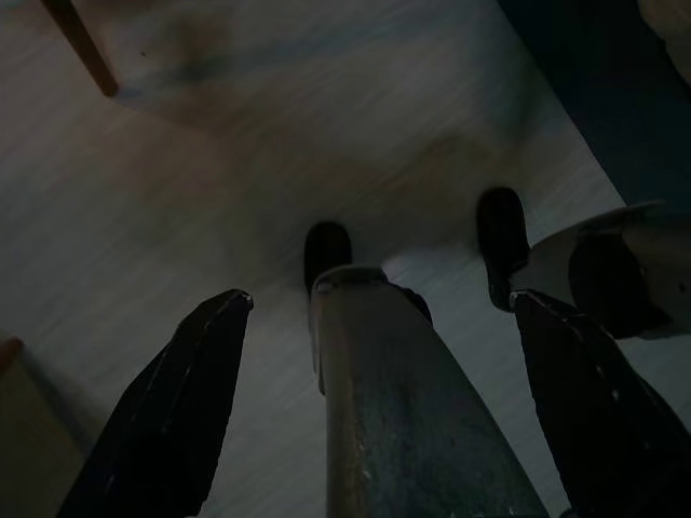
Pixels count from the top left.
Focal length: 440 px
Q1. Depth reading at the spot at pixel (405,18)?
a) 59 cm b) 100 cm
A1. a) 59 cm

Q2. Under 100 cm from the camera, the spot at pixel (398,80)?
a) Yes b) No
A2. a) Yes

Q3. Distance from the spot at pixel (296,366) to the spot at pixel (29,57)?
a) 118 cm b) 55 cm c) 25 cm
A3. b) 55 cm

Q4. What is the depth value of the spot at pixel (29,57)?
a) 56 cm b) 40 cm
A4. a) 56 cm

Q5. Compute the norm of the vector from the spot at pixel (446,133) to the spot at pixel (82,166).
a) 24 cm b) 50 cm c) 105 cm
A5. b) 50 cm

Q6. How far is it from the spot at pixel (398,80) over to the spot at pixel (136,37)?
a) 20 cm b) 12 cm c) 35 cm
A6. c) 35 cm

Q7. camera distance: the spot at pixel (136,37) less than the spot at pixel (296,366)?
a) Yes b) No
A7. a) Yes

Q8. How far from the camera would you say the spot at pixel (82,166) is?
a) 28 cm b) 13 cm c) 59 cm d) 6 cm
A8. c) 59 cm

